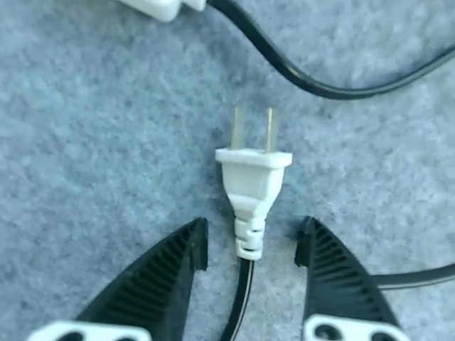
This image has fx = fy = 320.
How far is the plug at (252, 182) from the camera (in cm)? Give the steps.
True span ≈ 2.2 cm
Edge pixels: (225, 188), (283, 176)
Apparent span = sqrt((283 - 225)^2 + (188 - 176)^2) = 59 px
Depth = focal length * true span / apparent span = 320 * 2.2 / 59 = 11.9 cm
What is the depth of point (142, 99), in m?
0.116
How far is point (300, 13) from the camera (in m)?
0.117
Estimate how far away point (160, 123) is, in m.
0.118
